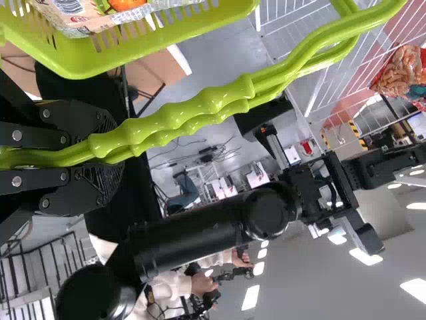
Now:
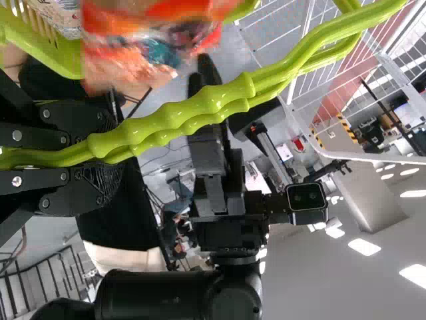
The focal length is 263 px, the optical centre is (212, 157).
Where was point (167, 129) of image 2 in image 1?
moved
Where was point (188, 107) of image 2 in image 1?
moved
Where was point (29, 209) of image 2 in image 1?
on the gripper
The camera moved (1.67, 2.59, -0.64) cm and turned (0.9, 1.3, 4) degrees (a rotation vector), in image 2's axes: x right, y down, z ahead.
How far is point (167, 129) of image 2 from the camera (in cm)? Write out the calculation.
Same point in image 1: it moved, so can't triangulate
Estimated depth ≈ 14.0 cm
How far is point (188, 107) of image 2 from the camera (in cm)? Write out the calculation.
Same point in image 1: it moved, so can't triangulate
Estimated depth ≈ 13.8 cm
